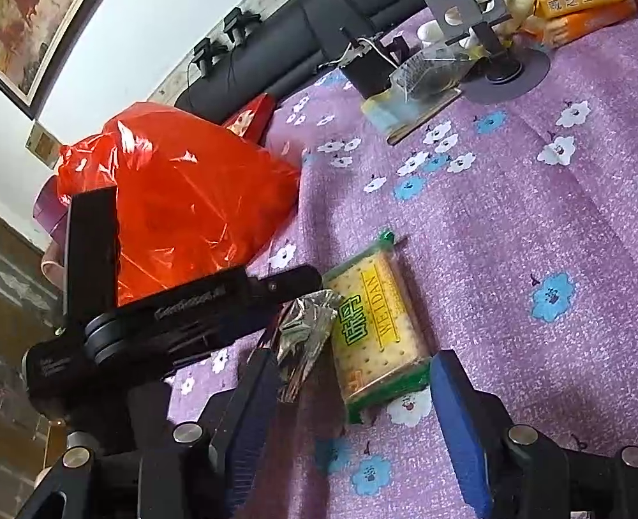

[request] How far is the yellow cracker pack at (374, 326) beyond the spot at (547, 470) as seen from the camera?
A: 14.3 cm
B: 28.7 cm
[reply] A: 14.3 cm
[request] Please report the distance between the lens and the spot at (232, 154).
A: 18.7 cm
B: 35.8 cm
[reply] B: 35.8 cm
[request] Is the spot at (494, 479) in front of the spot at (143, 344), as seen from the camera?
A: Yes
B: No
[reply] A: Yes
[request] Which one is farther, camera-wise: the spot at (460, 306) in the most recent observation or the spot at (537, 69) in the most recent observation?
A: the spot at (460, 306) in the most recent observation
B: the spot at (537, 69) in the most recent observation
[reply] B: the spot at (537, 69) in the most recent observation
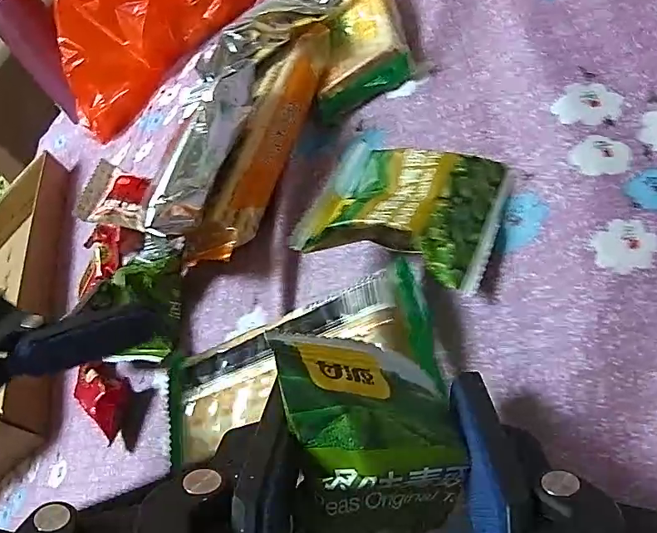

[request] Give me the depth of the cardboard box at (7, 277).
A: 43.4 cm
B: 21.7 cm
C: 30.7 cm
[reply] A: 43.4 cm
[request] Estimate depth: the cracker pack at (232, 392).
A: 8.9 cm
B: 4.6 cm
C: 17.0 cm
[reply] C: 17.0 cm
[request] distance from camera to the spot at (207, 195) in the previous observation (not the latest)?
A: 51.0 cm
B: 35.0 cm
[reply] B: 35.0 cm
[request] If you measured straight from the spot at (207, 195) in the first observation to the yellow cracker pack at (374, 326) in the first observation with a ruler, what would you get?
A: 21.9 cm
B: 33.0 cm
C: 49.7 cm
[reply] A: 21.9 cm
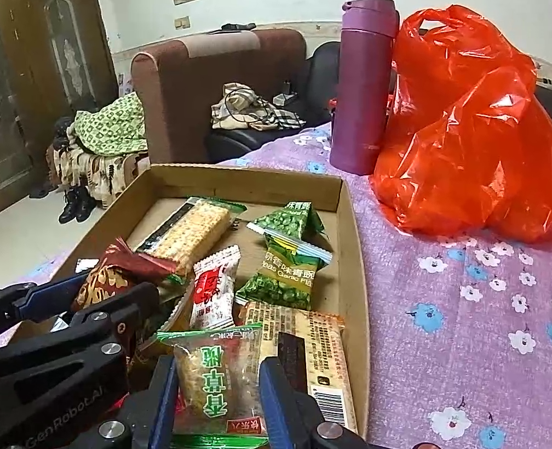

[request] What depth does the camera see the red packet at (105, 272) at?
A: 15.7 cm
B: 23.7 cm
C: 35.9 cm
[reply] A: 15.7 cm
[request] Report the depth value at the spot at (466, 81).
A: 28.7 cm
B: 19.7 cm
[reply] A: 28.7 cm
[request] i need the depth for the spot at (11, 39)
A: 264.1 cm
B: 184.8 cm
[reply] B: 184.8 cm
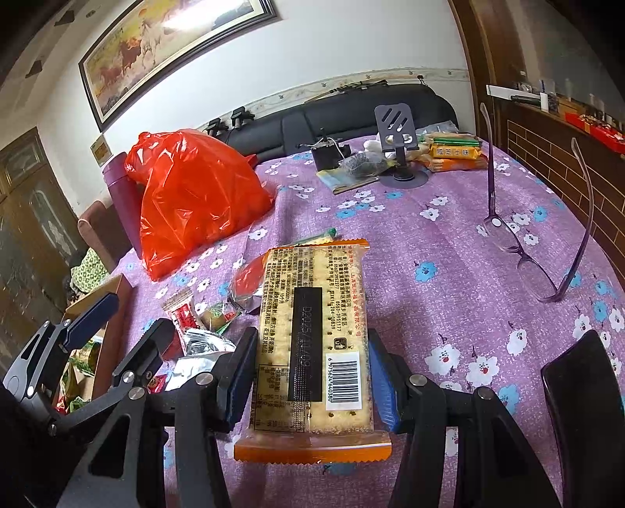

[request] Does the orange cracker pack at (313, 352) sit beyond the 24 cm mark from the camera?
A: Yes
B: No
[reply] B: No
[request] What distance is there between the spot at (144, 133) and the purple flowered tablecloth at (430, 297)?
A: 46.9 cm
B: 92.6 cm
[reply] A: 46.9 cm
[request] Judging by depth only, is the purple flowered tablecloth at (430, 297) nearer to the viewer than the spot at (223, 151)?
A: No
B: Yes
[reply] B: Yes
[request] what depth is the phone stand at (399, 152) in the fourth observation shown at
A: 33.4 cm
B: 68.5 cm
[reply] A: 33.4 cm
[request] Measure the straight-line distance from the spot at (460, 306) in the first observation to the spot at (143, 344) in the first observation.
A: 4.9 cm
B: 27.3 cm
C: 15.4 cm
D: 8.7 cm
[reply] C: 15.4 cm
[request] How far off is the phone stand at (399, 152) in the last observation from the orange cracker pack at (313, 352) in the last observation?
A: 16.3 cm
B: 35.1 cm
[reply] B: 35.1 cm
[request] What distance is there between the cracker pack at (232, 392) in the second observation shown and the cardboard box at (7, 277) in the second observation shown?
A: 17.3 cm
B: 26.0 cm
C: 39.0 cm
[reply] C: 39.0 cm
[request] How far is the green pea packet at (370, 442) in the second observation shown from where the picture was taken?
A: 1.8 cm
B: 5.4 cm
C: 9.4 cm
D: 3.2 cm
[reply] C: 9.4 cm
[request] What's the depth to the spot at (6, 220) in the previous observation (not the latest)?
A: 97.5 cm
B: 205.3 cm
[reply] B: 205.3 cm
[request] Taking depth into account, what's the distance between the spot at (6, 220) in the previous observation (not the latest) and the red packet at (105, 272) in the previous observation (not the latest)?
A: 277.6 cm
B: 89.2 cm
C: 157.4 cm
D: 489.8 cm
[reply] A: 277.6 cm
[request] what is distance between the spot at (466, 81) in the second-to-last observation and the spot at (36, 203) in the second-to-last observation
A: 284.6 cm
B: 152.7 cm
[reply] A: 284.6 cm
